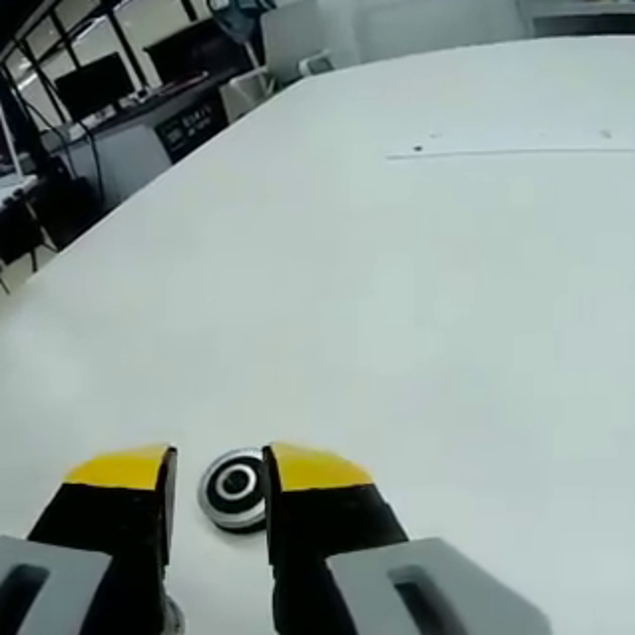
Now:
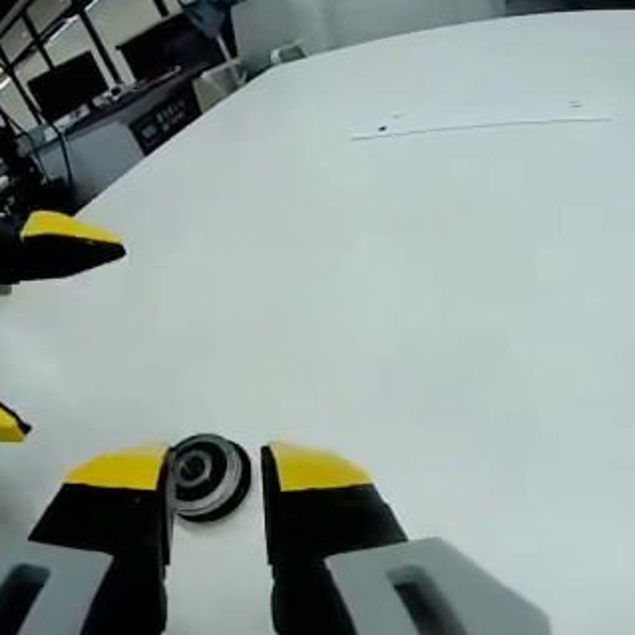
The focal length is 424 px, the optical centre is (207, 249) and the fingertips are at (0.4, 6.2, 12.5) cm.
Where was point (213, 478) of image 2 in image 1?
[256, 492]
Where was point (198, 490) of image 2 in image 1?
[240, 504]
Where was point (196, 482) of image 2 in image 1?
[238, 496]
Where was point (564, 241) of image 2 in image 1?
[588, 271]
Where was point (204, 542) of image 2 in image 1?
[243, 553]
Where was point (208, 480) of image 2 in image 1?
[251, 495]
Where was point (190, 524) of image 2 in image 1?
[227, 535]
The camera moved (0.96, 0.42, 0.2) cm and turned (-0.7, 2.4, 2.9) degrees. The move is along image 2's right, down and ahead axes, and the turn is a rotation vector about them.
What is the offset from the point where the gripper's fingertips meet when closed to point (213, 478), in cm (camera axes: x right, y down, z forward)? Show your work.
In image 1: (256, 492)
Lens distortion: too large to triangulate
Estimated depth ≈ 16.2 cm
Right of the camera ≈ 0.3 cm
Down from the camera ≈ 9.8 cm
Offset = (right, down, depth) − fingertips = (0.3, 9.8, 16.2) − (0.4, 6.2, 12.5) = (-0.1, 3.6, 3.7) cm
Is that point where the fingertips would close? no
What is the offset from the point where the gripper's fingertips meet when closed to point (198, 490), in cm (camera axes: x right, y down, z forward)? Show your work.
In image 1: (240, 504)
Lens distortion: too large to triangulate
Estimated depth ≈ 16.0 cm
Right of the camera ≈ -0.4 cm
Down from the camera ≈ 10.3 cm
Offset = (right, down, depth) − fingertips = (-0.4, 10.3, 16.0) − (0.4, 6.2, 12.5) = (-0.8, 4.1, 3.5) cm
Is that point where the fingertips would close? no
